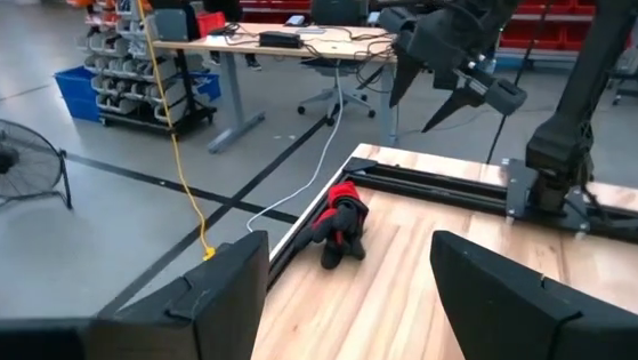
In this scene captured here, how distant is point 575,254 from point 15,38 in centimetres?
696.2

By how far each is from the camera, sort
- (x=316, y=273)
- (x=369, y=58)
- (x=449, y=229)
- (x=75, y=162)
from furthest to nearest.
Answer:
1. (x=75, y=162)
2. (x=369, y=58)
3. (x=449, y=229)
4. (x=316, y=273)

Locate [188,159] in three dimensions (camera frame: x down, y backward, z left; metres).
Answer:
(-0.150, -2.697, 0.950)

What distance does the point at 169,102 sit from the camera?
279.1cm

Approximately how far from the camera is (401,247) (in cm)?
60.2

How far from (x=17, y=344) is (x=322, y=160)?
2.581 m

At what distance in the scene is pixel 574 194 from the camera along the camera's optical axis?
0.650 meters

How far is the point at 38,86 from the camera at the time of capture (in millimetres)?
3953

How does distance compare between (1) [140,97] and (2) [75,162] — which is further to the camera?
(1) [140,97]

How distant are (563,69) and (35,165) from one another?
15.673 feet

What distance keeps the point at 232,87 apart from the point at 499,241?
2.565 metres

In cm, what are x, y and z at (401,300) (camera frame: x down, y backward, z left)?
(16.8, -51.3, -11.5)

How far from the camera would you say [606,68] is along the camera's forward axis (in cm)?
51.0

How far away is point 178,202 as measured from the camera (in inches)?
87.82

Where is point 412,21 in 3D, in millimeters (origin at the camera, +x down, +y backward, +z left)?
(-172, -401, -101)

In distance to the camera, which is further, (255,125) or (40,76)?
(40,76)

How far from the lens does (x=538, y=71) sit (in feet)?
13.252

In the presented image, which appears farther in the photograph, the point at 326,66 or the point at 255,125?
the point at 255,125

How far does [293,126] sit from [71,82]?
6.473ft

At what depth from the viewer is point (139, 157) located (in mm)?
2733

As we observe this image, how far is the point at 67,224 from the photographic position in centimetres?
208.0

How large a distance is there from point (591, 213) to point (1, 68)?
5.850 meters

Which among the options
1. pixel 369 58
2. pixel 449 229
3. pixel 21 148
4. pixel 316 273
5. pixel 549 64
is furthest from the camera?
pixel 549 64
